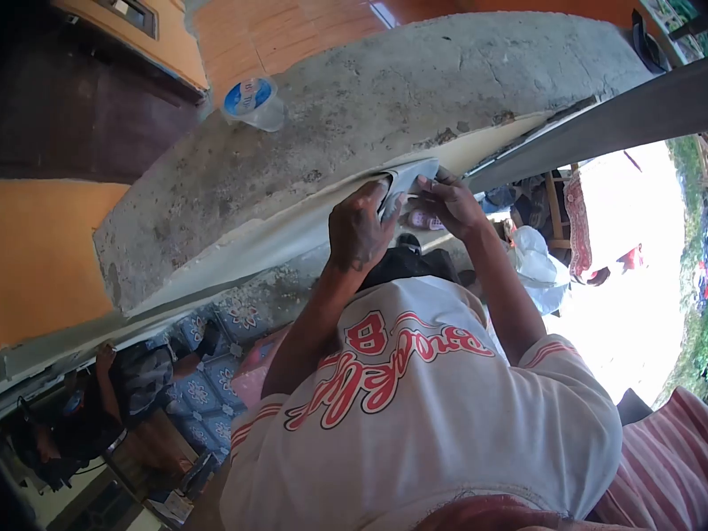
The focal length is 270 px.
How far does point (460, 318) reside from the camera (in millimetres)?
369

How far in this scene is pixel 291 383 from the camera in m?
0.36

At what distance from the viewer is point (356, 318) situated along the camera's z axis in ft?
1.34

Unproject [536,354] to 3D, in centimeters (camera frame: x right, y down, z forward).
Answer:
(26.3, 12.8, 31.5)

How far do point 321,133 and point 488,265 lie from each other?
1.053 ft

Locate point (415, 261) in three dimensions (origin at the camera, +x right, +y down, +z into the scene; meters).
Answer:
(0.108, -0.007, 0.471)

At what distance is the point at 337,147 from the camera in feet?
1.14

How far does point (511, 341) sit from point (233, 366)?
1850 mm

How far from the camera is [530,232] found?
37.90 inches

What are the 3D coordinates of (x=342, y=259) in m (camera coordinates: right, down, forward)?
(-0.014, -0.007, 0.341)

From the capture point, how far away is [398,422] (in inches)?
7.38

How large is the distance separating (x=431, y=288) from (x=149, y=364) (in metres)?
1.52

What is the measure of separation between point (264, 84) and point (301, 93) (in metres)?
0.08

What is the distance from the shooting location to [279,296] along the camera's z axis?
158.3 centimetres

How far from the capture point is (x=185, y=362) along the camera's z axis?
174.1 centimetres

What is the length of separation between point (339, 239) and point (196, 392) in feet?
7.40

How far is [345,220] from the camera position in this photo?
33.1 centimetres

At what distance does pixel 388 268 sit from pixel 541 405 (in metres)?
0.33
